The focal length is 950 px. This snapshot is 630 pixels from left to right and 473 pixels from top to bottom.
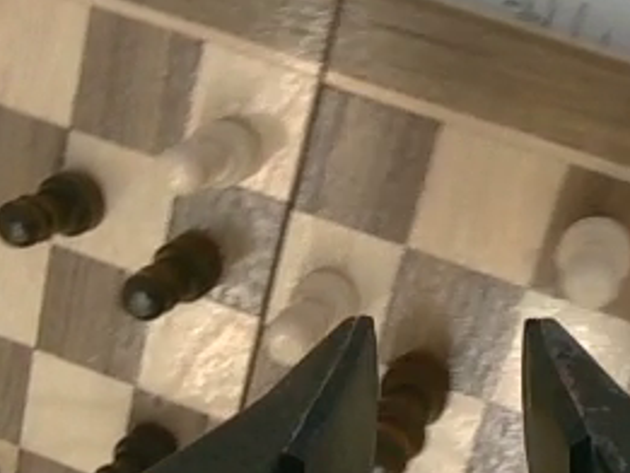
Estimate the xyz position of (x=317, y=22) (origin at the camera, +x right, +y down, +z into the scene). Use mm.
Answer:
(1, -48, 213)

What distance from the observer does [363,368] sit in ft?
0.444

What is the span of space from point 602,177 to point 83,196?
123 mm

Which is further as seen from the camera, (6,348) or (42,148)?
(6,348)

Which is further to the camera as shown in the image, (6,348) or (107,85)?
(6,348)

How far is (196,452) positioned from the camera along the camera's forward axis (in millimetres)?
95

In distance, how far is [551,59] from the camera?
19.8 centimetres

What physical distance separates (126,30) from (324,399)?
0.145 metres

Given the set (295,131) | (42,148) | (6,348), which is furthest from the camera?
(6,348)

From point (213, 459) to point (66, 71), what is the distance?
165mm

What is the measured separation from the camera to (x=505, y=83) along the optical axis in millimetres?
202

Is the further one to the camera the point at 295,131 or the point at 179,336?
the point at 179,336

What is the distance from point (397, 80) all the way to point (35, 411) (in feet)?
0.448

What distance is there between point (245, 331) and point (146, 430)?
41mm

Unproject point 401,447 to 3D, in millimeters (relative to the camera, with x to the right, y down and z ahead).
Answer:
(19, 45, 200)

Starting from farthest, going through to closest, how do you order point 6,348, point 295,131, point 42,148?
point 6,348, point 42,148, point 295,131

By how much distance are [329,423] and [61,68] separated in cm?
15.9

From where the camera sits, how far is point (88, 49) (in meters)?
0.234

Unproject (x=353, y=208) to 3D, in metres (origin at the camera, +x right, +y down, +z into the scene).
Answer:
(0.009, -0.007, 0.222)

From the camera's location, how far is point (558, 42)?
19.8 centimetres

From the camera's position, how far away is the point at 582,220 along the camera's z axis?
20.3cm

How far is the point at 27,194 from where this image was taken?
0.250m

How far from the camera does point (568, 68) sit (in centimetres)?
19.7
